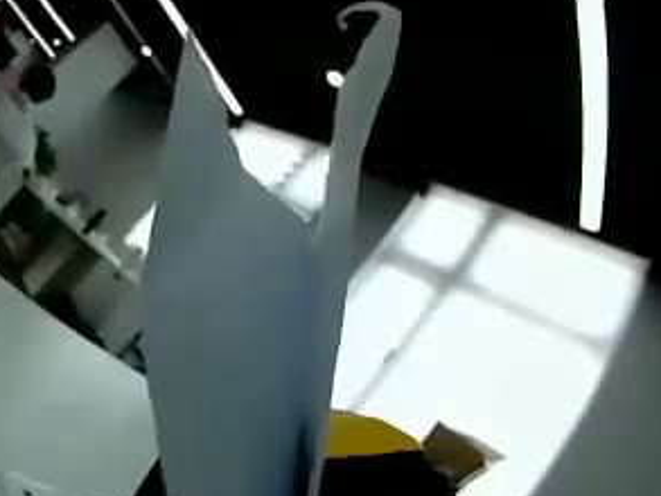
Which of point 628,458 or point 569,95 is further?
point 569,95

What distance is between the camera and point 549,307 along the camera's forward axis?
262.1 cm

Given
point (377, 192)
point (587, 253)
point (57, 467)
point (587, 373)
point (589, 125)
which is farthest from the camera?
point (377, 192)

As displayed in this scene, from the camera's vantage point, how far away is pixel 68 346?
79.6cm

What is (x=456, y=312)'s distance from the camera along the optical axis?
2.834m

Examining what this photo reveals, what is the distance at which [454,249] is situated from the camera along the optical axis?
3.107 m

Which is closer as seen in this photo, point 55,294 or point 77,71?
point 55,294

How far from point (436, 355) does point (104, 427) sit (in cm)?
233.1

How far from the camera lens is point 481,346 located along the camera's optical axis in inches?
104.19

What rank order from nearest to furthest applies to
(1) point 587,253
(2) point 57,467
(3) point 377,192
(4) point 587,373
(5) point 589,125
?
(2) point 57,467, (5) point 589,125, (4) point 587,373, (1) point 587,253, (3) point 377,192

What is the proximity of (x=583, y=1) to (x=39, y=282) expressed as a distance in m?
3.790

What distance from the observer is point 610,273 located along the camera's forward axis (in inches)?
101.36

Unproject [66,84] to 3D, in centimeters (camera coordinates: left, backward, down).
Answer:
(312.0, -476.0, -187.8)

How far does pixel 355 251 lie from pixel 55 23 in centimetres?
477.6

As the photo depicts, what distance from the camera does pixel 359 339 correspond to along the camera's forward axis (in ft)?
9.720

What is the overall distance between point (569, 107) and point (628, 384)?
1.677m

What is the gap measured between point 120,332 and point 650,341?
367.6 centimetres

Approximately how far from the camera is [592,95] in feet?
5.628

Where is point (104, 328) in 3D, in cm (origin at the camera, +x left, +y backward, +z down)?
(170.0, -332.3, 65.7)

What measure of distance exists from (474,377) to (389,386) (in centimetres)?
50.1

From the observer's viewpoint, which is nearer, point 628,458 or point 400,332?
point 628,458

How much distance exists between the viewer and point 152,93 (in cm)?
615.6

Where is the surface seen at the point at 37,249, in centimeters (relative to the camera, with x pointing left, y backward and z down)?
(228.9, -323.5, 7.2)
